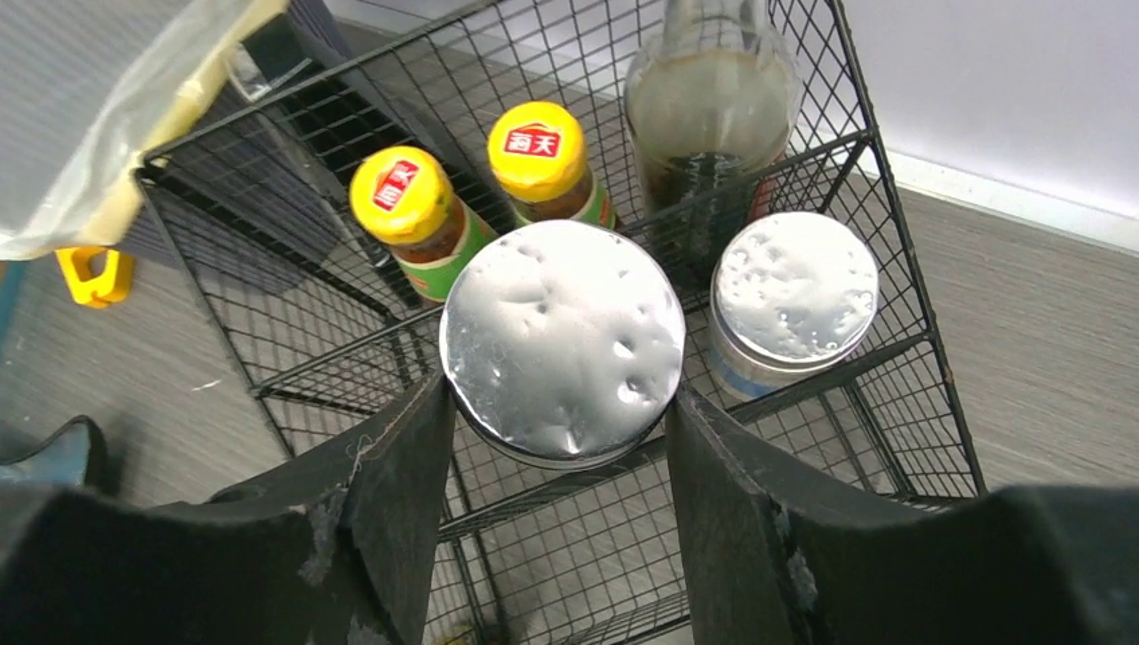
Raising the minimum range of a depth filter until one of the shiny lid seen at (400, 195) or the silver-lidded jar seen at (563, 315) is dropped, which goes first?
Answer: the silver-lidded jar
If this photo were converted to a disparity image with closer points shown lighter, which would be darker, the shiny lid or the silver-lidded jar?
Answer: the shiny lid
